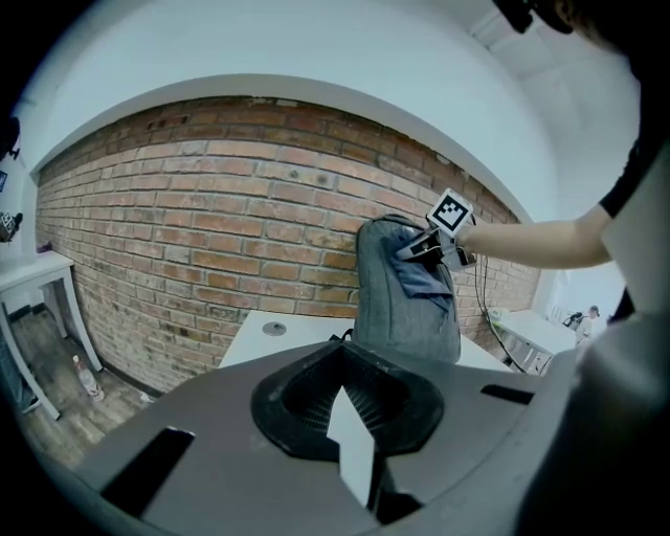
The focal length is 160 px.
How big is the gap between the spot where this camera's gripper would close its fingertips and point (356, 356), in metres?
0.021

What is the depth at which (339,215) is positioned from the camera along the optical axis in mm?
475

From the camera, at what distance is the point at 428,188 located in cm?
51.8

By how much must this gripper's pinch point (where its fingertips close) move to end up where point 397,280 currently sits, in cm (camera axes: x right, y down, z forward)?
(11.9, -2.3, 21.5)

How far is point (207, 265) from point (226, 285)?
88 millimetres

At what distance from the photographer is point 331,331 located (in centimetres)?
45.9

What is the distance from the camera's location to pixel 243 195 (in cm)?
40.2

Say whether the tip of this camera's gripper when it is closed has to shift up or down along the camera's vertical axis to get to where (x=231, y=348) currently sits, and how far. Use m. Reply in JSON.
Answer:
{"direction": "down", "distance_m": 0.135}

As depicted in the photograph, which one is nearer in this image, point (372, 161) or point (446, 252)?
point (446, 252)

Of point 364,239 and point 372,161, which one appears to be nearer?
point 364,239

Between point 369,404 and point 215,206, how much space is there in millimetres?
564

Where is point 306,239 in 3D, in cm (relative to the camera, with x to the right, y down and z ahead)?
(-9.7, -8.2, 46.9)

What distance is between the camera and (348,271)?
518 mm

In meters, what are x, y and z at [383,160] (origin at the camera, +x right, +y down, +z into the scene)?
(0.153, -0.355, 0.462)

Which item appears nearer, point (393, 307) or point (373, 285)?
point (393, 307)

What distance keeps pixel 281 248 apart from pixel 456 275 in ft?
2.484

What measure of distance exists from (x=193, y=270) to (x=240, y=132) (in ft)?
1.522

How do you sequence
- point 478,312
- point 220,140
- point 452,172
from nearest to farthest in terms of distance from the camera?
point 220,140 < point 452,172 < point 478,312

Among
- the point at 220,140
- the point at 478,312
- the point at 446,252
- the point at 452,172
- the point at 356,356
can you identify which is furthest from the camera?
the point at 478,312

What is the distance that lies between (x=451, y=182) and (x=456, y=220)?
1.536 ft

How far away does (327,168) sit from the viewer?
43.5cm

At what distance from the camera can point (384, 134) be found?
440mm

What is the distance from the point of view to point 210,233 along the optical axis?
15.79 inches

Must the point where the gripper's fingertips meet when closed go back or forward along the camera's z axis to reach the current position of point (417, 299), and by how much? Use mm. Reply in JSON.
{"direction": "forward", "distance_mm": 194}

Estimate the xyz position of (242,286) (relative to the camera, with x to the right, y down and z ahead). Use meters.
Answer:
(-0.304, 0.065, 0.454)

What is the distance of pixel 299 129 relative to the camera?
0.389 m

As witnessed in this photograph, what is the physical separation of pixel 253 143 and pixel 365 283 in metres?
0.515
